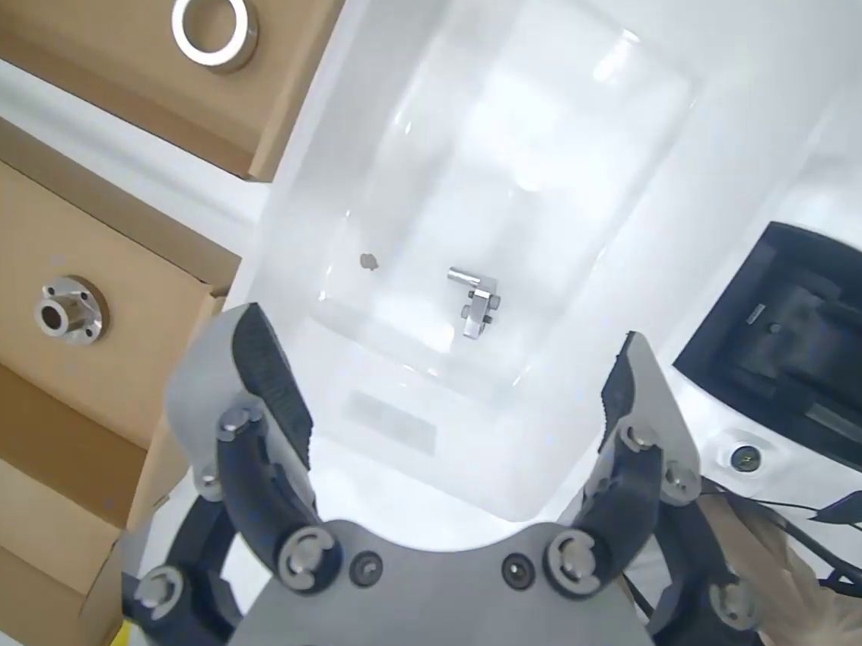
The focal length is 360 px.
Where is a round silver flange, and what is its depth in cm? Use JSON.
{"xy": [70, 310], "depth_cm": 25.8}
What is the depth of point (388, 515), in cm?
33.0
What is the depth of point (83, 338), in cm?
27.4
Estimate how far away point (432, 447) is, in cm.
30.4
